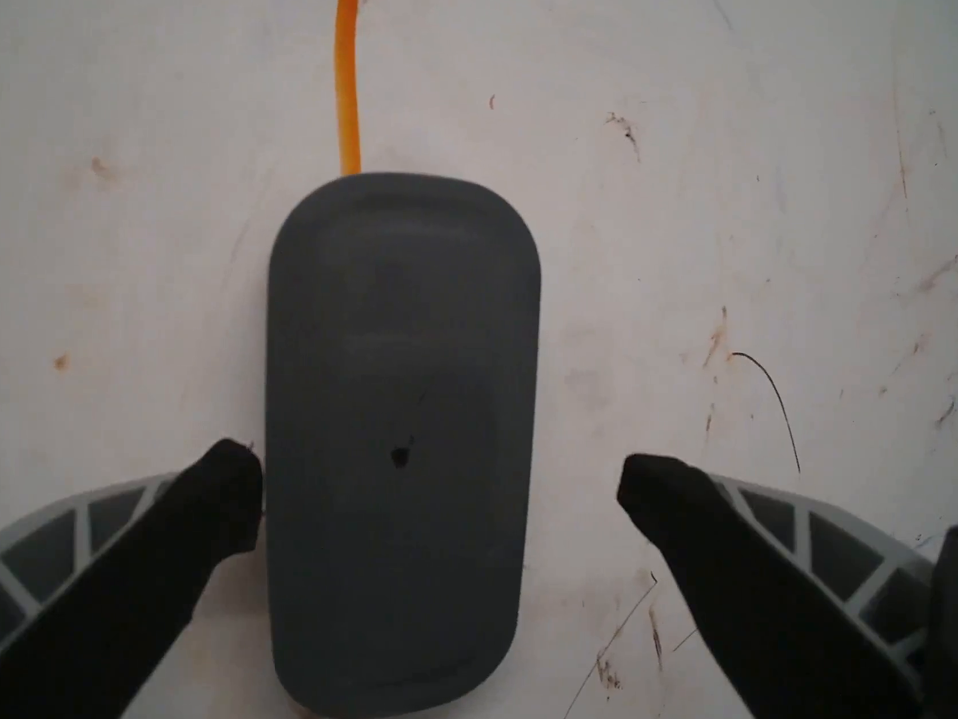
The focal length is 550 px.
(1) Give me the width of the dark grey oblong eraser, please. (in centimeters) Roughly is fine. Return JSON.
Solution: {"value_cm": 6}
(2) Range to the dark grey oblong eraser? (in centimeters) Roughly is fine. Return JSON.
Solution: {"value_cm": 11}
